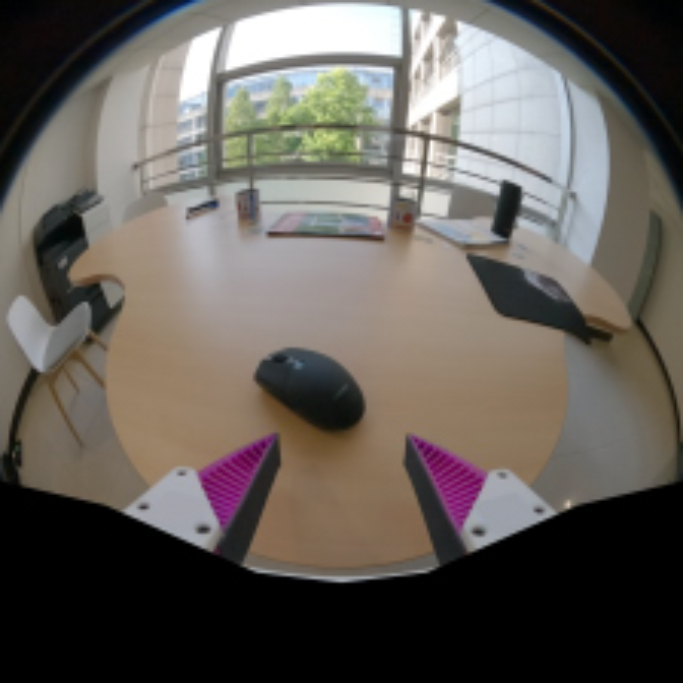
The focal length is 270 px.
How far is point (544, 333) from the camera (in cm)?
34.8
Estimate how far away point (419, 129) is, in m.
1.40
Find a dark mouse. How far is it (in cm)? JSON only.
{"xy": [315, 385], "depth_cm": 21.9}
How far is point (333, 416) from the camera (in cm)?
21.2
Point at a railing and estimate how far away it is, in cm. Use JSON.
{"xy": [431, 169], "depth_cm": 158.1}
